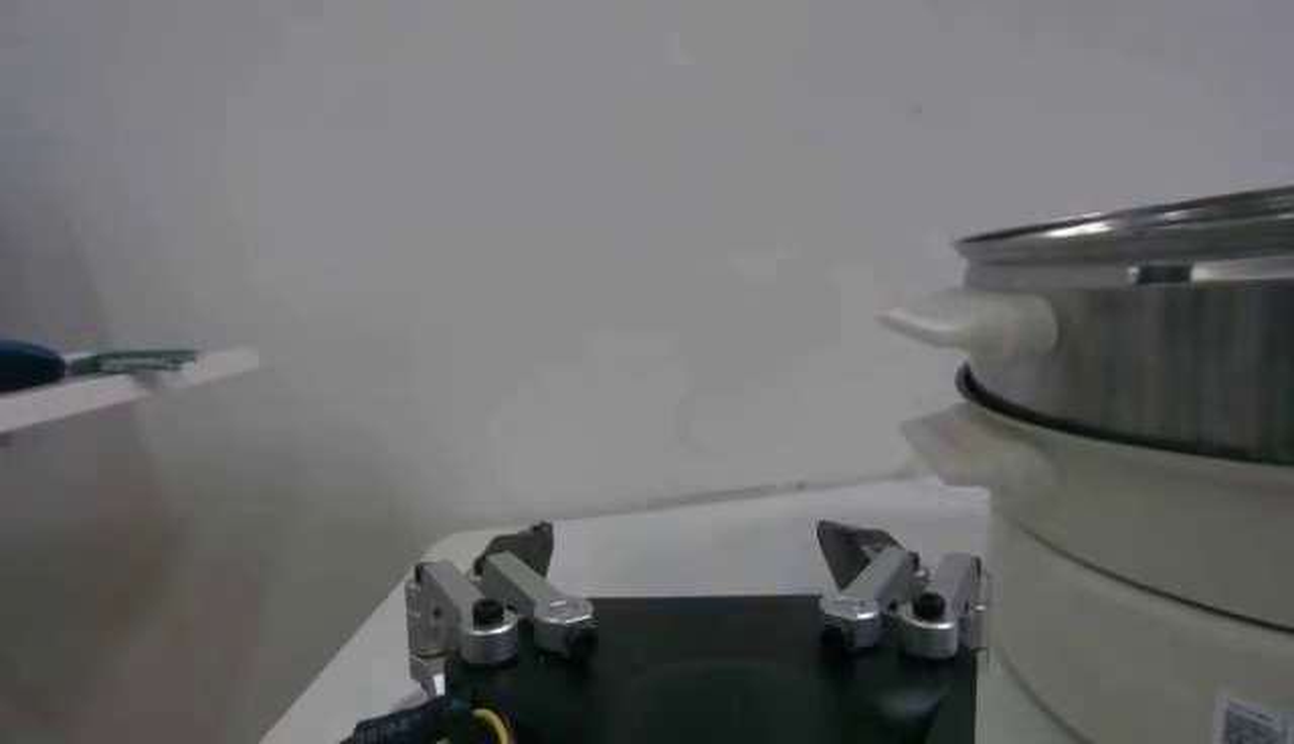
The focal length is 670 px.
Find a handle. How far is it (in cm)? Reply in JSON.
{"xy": [977, 322], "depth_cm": 26.8}
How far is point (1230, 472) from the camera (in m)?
0.207
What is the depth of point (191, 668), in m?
0.706
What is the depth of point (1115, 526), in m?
0.248
